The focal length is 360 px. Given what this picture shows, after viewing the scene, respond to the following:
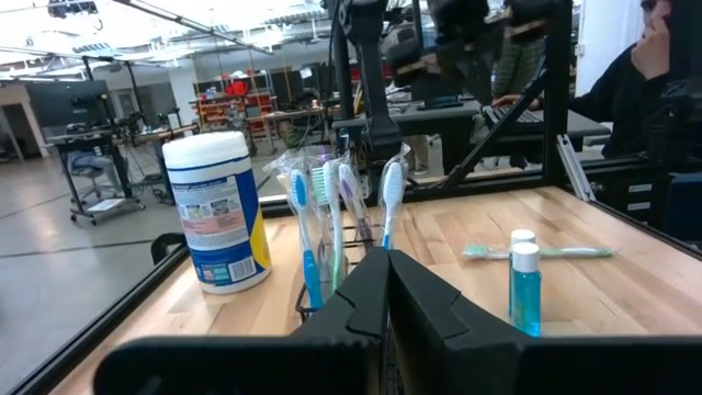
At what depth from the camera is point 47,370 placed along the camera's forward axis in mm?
361

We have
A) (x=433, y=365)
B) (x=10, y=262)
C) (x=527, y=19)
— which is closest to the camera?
(x=433, y=365)

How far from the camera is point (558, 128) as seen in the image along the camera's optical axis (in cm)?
70.7

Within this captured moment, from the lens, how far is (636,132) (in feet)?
2.58

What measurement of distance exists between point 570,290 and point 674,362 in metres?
0.44

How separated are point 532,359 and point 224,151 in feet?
1.50

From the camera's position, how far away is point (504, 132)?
0.72 metres

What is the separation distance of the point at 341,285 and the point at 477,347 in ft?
0.12

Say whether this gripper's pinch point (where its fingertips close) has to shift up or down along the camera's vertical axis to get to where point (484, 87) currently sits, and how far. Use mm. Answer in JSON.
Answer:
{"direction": "up", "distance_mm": 146}

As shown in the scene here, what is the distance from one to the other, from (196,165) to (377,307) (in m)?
0.42

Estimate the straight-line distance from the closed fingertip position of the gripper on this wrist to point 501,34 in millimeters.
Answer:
381

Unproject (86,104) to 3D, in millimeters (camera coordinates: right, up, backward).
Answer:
(-2320, 832, -3040)

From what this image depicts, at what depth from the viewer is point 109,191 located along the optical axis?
138.29 inches

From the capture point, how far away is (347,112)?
1128 mm

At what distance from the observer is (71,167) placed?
3.23 metres

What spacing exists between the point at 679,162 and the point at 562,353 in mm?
929

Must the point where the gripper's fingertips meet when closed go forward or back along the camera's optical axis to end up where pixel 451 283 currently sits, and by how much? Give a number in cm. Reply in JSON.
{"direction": "forward", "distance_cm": 33.9}

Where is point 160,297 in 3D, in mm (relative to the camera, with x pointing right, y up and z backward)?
(-272, -136, -495)

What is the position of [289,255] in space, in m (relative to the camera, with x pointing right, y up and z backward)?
(-0.106, -0.088, -0.576)

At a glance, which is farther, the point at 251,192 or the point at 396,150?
the point at 396,150

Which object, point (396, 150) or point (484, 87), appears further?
point (396, 150)

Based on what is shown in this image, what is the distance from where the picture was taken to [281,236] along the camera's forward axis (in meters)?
0.66

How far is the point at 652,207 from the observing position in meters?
0.73

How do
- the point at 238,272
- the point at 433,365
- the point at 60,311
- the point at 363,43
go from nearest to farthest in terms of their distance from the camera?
the point at 433,365 → the point at 238,272 → the point at 363,43 → the point at 60,311

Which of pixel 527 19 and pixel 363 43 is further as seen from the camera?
pixel 363 43

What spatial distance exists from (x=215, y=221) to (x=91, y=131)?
3.44 m

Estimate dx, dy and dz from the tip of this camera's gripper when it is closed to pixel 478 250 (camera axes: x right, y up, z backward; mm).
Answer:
(169, -53, -401)
